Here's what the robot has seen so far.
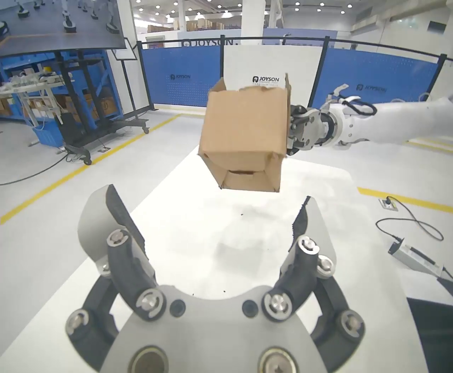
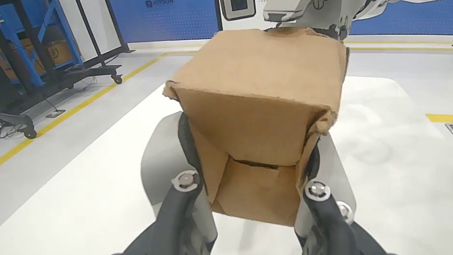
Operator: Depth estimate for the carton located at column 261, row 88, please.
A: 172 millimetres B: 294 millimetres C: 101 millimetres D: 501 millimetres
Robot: C
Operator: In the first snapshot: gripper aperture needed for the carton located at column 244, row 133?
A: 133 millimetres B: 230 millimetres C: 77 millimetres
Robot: C
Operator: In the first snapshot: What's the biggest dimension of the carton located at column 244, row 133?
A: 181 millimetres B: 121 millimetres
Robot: B
